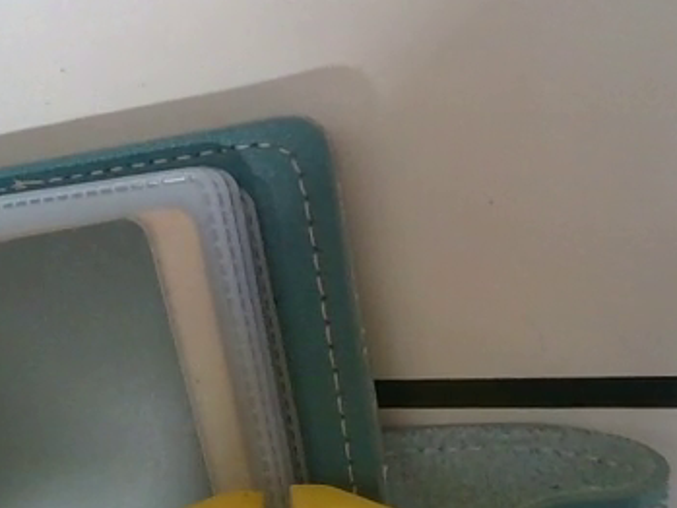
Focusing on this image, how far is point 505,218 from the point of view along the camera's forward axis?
0.09m

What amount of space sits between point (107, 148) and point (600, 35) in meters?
0.06

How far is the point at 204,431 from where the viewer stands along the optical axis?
0.10 metres

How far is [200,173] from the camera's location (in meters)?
0.09

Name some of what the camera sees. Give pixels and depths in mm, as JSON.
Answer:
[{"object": "credit card", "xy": [30, 392], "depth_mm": 101}]

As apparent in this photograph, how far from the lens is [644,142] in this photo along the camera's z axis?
8.5cm

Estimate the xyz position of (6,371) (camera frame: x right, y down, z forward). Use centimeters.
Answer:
(-4.5, 1.6, 10.1)

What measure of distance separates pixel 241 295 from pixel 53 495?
4.3 cm

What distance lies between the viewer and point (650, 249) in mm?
88

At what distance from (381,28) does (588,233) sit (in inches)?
1.30

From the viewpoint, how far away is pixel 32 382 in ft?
0.33

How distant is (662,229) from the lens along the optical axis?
8.7 centimetres

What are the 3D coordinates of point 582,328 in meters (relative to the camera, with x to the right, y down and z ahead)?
(0.028, 0.009, 0.092)

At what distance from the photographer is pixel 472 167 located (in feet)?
0.29

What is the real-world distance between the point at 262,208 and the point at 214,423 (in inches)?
1.10
